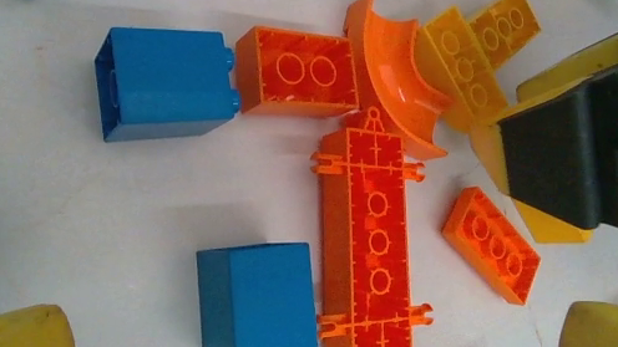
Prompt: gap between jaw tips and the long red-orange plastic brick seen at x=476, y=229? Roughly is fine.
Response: 19 centimeters.

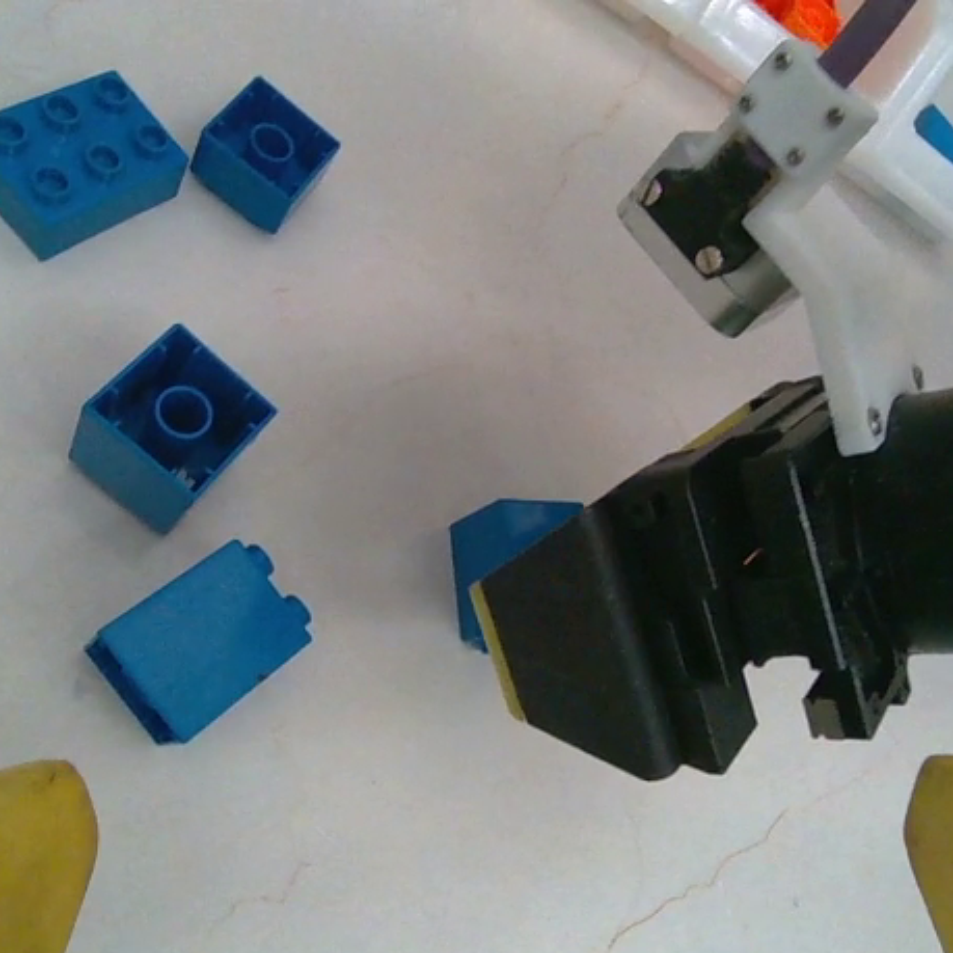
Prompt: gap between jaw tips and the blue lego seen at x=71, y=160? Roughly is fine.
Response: 21 centimeters.

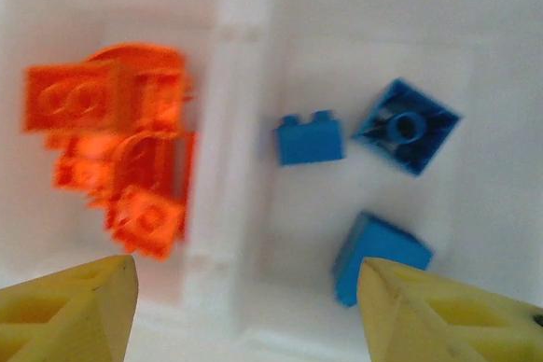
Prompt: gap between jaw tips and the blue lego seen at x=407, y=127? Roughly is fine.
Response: 10 centimeters.

